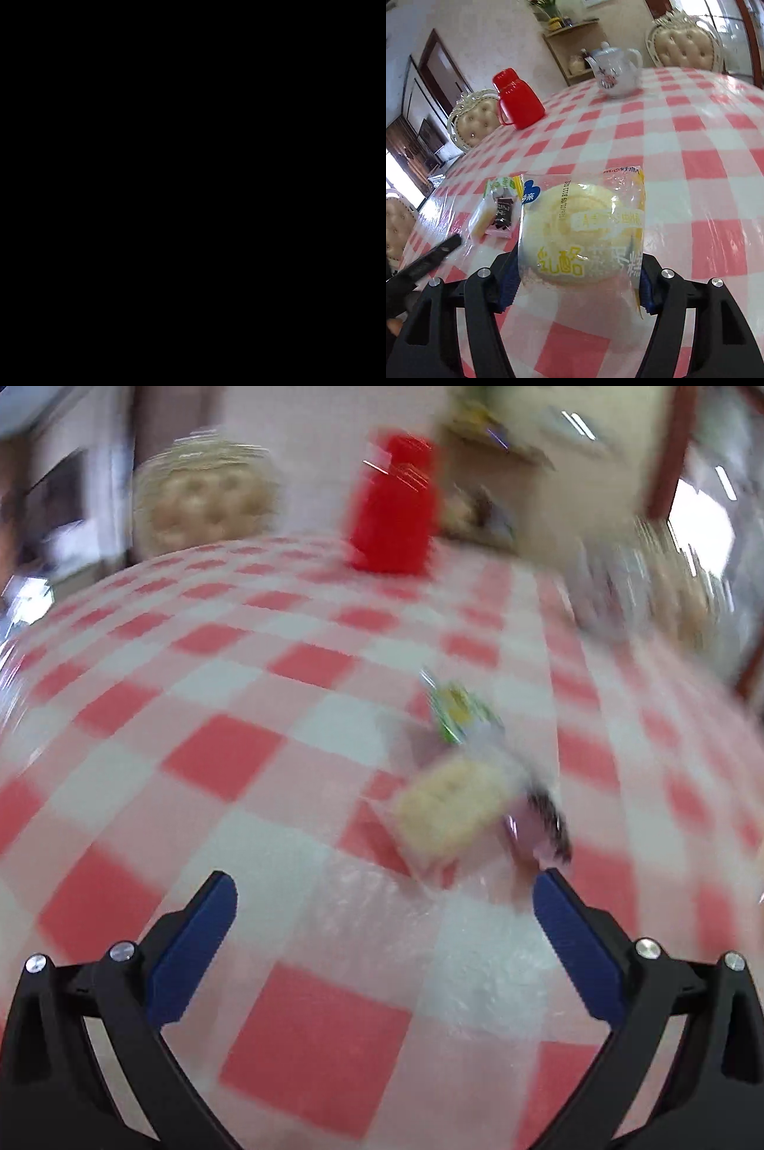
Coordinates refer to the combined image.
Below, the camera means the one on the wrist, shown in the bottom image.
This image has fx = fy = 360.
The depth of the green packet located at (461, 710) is 0.207 meters.
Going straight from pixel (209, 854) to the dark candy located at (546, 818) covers 0.158 meters.
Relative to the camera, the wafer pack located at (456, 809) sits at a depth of 0.145 meters.
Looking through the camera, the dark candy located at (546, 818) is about 0.161 meters away.
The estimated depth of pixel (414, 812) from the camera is 0.146 meters.
